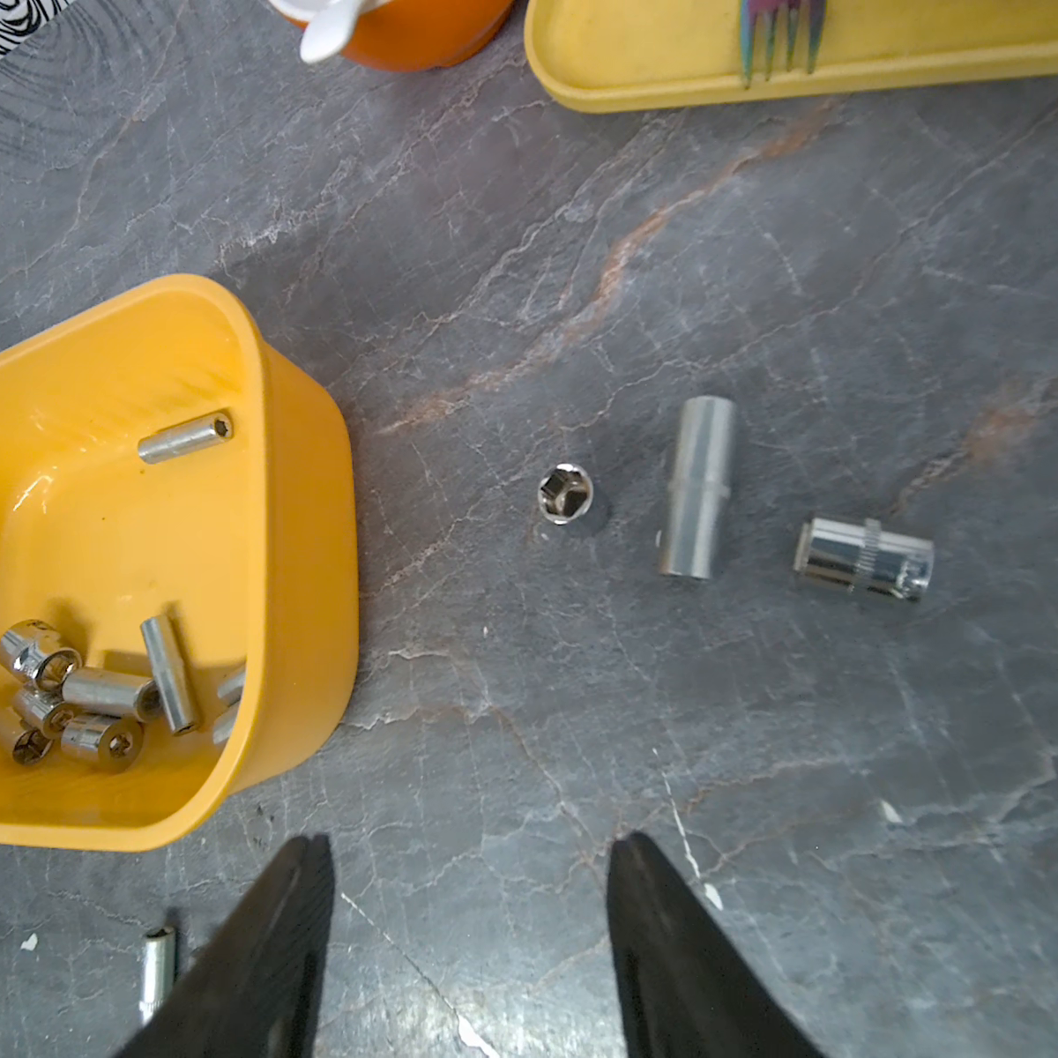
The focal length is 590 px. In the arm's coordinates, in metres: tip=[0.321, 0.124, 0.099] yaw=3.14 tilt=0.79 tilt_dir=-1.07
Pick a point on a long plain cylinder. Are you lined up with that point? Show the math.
Long plain cylinder: at (158, 629)
Going straight down, the gripper lands at: (604, 772)
Gap right in the image ~ -0.180 m
Gap up in the image ~ 0.041 m
Image right, in the arm's axes = (cos(yaw), sin(yaw)) = (cos(3.14), sin(3.14)) = (-1.000, 0.002)
Image up, in the arm's axes = (-sin(yaw), cos(yaw)) = (-0.002, -1.000)
Move = gap right * image right + gap up * image up = -0.180 * (-1.000, 0.002) + 0.041 * (-0.002, -1.000) = (0.180, -0.041) m
New position = tip + move = (0.321, 0.124) + (0.180, -0.041) = (0.501, 0.083) m
Length of the move = sqrt(0.180**2 + (-0.041)**2) = 0.185 m
Lined up (within 0.02 m)? 0.185 >= 0.02, so no
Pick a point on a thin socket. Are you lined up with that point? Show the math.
Thin socket: at (698, 490)
Going straight down, the gripper lands at: (604, 772)
Gap right in the image ~ 0.033 m
Gap up in the image ~ 0.073 m
Image right, in the arm's axes = (cos(yaw), sin(yaw)) = (cos(3.14), sin(3.14)) = (-1.000, 0.002)
Image up, in the arm's axes = (-sin(yaw), cos(yaw)) = (-0.002, -1.000)
Move = gap right * image right + gap up * image up = 0.033 * (-1.000, 0.002) + 0.073 * (-0.002, -1.000) = (-0.033, -0.073) m
New position = tip + move = (0.321, 0.124) + (-0.033, -0.073) = (0.288, 0.051) m
Length of the move = sqrt((-0.033)**2 + (-0.073)**2) = 0.080 m
Lined up (within 0.02 m)? 0.080 >= 0.02, so no
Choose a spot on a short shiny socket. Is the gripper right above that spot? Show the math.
Short shiny socket: at (99, 740)
Going straight down, the gripper lands at: (604, 772)
Gap right in the image ~ -0.199 m
Gap up in the image ~ 0.000 m
Image right, in the arm's axes = (cos(yaw), sin(yaw)) = (cos(3.14), sin(3.14)) = (-1.000, 0.002)
Image up, in the arm's axes = (-sin(yaw), cos(yaw)) = (-0.002, -1.000)
Move = gap right * image right + gap up * image up = -0.199 * (-1.000, 0.002) + 0.000 * (-0.002, -1.000) = (0.199, 0.000) m
New position = tip + move = (0.321, 0.124) + (0.199, 0.000) = (0.520, 0.124) m
Length of the move = sqrt(0.199**2 + 0.000**2) = 0.199 m
Lined up (within 0.02 m)? 0.199 >= 0.02, so no
